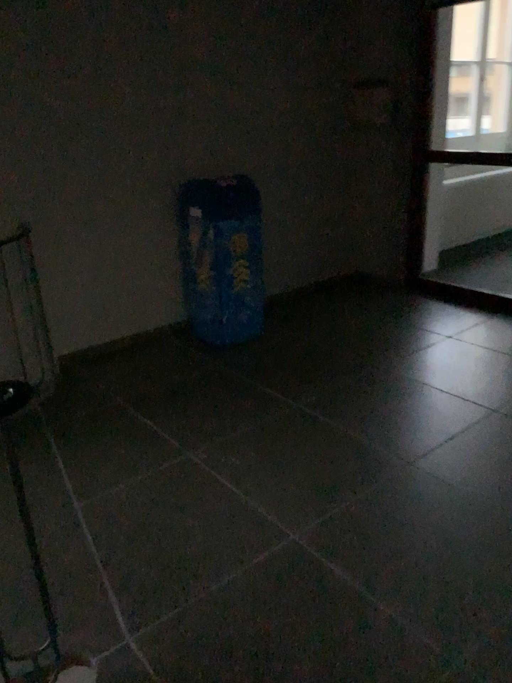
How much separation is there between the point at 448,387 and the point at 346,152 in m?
2.45

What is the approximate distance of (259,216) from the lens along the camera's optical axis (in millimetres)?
4211

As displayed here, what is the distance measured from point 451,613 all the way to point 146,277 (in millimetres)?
2835

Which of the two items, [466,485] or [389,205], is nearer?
[466,485]

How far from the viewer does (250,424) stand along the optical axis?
2.87 m

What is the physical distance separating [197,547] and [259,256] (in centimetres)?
216

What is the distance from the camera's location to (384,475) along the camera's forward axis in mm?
2418

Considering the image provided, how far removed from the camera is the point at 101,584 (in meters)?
1.91

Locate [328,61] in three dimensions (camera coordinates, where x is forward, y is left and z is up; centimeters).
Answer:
(440, -56, 210)

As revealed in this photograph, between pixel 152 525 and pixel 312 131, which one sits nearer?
pixel 152 525

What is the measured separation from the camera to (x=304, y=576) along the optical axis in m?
1.92

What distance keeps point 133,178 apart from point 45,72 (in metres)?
0.77

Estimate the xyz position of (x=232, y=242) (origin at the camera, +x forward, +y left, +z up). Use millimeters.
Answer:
(3604, 144, 575)

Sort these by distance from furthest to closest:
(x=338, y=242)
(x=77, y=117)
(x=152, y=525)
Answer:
(x=338, y=242)
(x=77, y=117)
(x=152, y=525)

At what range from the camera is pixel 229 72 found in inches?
154

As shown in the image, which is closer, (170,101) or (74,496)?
(74,496)

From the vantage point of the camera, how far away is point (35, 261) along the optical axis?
341 centimetres

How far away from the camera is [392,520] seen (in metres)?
2.15

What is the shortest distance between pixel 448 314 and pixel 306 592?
9.06 ft

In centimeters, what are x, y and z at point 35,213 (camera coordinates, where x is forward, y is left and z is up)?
(334, 129, 70)

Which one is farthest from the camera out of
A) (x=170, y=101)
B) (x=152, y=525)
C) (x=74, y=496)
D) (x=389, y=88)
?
(x=389, y=88)

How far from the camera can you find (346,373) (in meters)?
3.33

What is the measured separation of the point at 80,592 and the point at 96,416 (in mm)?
1242
